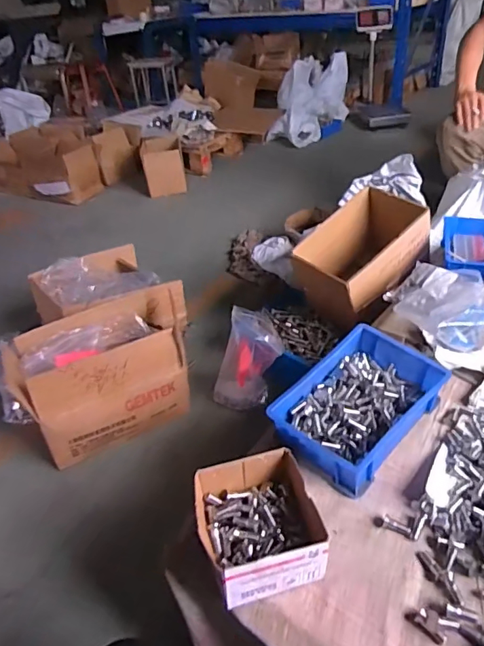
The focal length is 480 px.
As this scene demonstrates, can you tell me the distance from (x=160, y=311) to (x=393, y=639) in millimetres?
1028

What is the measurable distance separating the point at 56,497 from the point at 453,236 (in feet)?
3.916

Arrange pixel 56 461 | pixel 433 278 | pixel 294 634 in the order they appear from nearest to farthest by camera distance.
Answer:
pixel 294 634
pixel 433 278
pixel 56 461

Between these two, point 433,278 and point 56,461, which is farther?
point 56,461

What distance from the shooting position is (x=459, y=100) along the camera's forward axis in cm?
152.1

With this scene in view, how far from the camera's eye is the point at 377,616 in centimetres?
57.8

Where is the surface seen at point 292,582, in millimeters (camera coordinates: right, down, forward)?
(62, 312, 597)

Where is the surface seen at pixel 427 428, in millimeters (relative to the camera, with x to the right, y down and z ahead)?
(304, 170, 788)

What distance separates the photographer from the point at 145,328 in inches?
53.46

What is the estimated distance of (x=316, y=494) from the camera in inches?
28.09

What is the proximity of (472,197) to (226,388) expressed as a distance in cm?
100.0

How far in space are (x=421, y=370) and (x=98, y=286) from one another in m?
0.901

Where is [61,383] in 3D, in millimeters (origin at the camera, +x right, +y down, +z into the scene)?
(-401, 132, 1084)

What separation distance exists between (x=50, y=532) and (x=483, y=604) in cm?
95.0

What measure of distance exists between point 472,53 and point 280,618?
182.9 centimetres

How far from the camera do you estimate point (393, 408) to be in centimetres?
78.1

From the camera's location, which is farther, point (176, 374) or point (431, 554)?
point (176, 374)

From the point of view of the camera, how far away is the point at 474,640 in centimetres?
54.0

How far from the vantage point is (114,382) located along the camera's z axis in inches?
45.14

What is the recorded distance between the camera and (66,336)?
120.8cm

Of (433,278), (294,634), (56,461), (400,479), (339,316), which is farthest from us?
(339,316)

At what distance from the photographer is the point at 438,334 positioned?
2.902 ft
